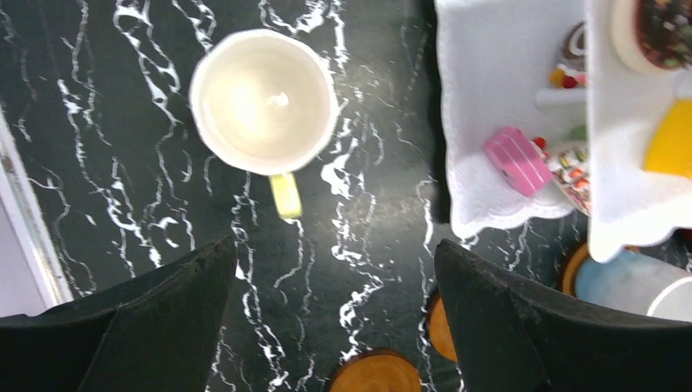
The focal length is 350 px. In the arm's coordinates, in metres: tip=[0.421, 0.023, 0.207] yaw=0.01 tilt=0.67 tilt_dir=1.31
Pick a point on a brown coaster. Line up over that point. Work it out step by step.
Brown coaster: at (378, 371)
Going straight down, the gripper lands at: (295, 171)
Gap right in the image ≈ 0.085 m
Gap up in the image ≈ -0.227 m
Image right, in the arm's axes = (cos(yaw), sin(yaw)) = (cos(0.01), sin(0.01)) = (1.000, 0.010)
Image up, in the arm's axes = (-sin(yaw), cos(yaw)) = (-0.010, 1.000)
Move = gap right * image right + gap up * image up = 0.085 * (1.000, 0.010) + (-0.227) * (-0.010, 1.000) = (0.087, -0.226) m
Target = tip + move = (0.421, 0.023) + (0.087, -0.226) = (0.508, -0.203) m
Distance to move = sqrt(0.087^2 + (-0.226)^2) = 0.242 m
Lined up to begin with (within 0.02 m)? 0.242 >= 0.02, so no
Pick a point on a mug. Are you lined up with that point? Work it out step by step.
Mug: at (263, 97)
Going straight down, the gripper lands at: (295, 171)
Gap right in the image ≈ -0.026 m
Gap up in the image ≈ 0.063 m
Image right, in the arm's axes = (cos(yaw), sin(yaw)) = (cos(0.01), sin(0.01)) = (1.000, 0.010)
Image up, in the arm's axes = (-sin(yaw), cos(yaw)) = (-0.010, 1.000)
Move = gap right * image right + gap up * image up = -0.026 * (1.000, 0.010) + 0.063 * (-0.010, 1.000) = (-0.027, 0.063) m
Target = tip + move = (0.421, 0.023) + (-0.027, 0.063) = (0.394, 0.086) m
Distance to move = sqrt((-0.027)^2 + 0.063^2) = 0.069 m
Lined up (within 0.02 m)? 0.069 >= 0.02, so no
